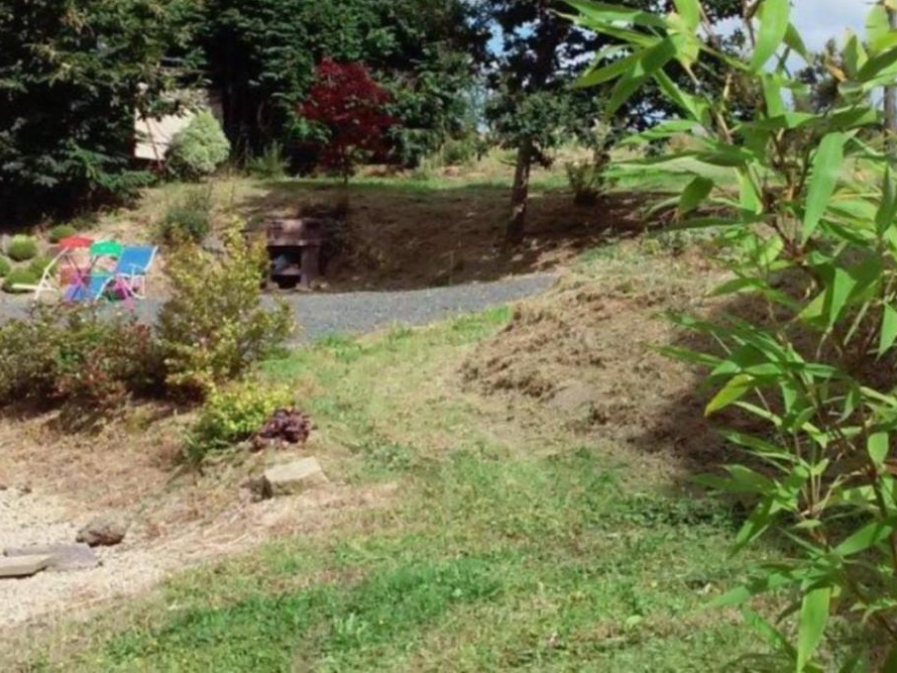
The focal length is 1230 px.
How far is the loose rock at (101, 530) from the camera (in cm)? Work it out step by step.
Endpoints: (77, 532), (127, 528)
True span ≈ 29.0 cm
Apparent span = √((127 - 77)² + (532 - 528)²) = 50 px
Distance = focal length · true span / apparent span = 1230 · 29.0 / 50 = 713.4 cm
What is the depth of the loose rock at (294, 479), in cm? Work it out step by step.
Endpoints: (260, 486), (323, 469)
True span ≈ 36.6 cm
Apparent span = √((323 - 260)² + (486 - 469)²) = 65 px
Distance = focal length · true span / apparent span = 1230 · 36.6 / 65 = 692.6 cm
